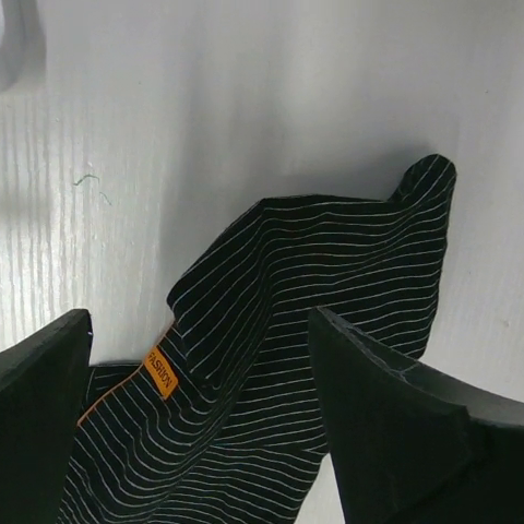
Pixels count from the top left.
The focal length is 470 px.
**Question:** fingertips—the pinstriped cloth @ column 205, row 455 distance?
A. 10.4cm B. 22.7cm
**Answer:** A.

